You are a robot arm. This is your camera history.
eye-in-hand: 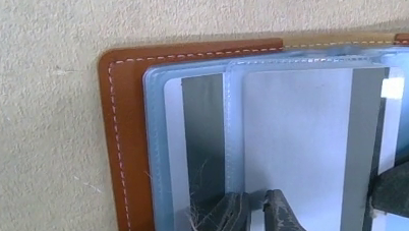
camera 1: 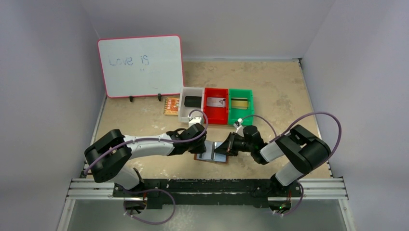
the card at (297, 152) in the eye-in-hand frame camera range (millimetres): 145
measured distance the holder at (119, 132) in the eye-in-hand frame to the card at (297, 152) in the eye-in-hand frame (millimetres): 58
